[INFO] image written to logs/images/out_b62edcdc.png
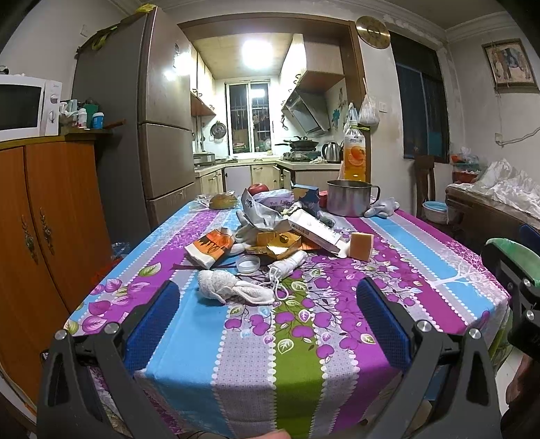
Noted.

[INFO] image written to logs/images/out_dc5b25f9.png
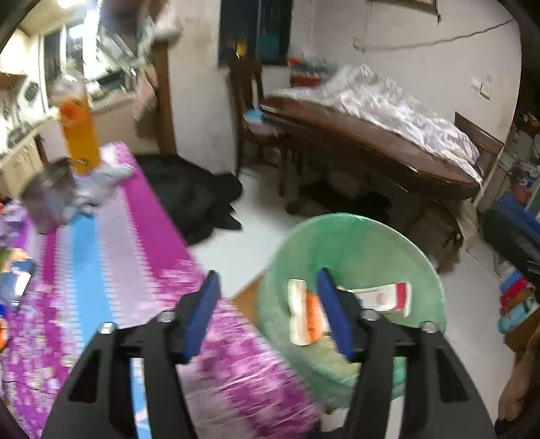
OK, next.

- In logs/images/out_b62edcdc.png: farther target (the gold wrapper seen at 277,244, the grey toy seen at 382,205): The grey toy.
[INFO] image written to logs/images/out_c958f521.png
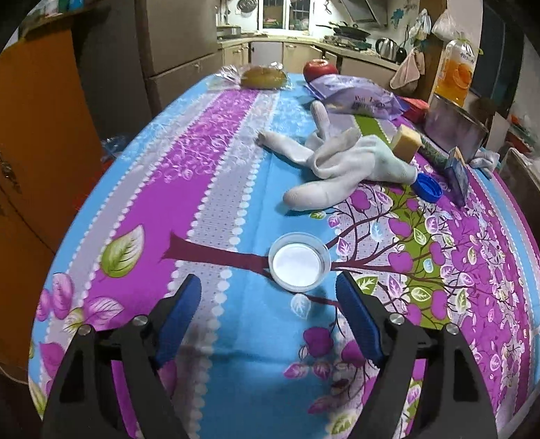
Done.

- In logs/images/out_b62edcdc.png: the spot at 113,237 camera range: 872mm.
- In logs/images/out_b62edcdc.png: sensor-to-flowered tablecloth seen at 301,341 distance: 197mm.
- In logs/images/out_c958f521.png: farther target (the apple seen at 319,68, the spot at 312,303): The apple seen at 319,68.
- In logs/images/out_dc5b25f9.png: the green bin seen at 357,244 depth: 330mm.
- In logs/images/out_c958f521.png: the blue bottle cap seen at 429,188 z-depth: 202mm.
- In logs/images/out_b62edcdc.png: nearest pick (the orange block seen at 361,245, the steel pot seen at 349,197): The orange block.
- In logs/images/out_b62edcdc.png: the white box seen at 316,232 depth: 379mm.
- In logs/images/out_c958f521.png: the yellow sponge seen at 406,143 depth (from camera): 190mm.
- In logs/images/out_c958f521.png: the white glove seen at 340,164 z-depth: 177mm.
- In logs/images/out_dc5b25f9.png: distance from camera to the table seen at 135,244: 241mm.
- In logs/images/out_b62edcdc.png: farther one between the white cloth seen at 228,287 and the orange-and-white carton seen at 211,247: The orange-and-white carton.
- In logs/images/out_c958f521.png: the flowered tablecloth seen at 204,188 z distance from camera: 188mm.
